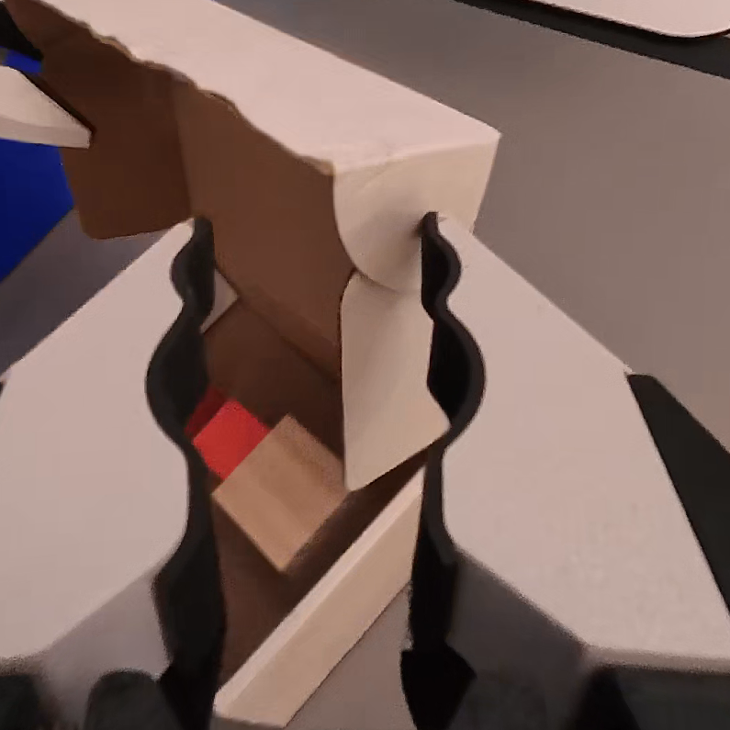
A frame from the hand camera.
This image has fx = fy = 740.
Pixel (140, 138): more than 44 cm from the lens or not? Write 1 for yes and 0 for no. 0
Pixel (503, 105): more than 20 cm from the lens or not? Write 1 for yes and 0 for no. 1
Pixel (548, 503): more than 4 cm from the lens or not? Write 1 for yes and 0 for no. 1
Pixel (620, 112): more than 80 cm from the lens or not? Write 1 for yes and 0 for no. 0
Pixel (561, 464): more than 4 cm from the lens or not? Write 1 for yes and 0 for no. 1
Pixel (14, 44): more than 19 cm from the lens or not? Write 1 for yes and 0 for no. 1
